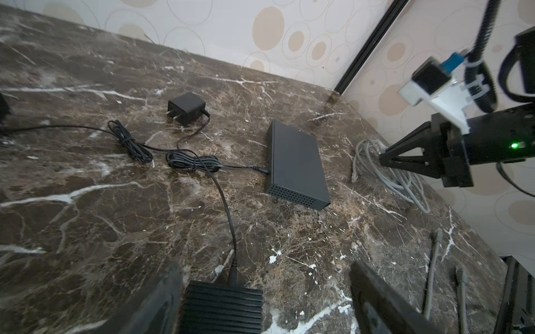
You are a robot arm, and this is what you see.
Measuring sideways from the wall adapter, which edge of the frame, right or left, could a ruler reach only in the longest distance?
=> right
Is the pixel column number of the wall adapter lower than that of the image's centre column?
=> yes
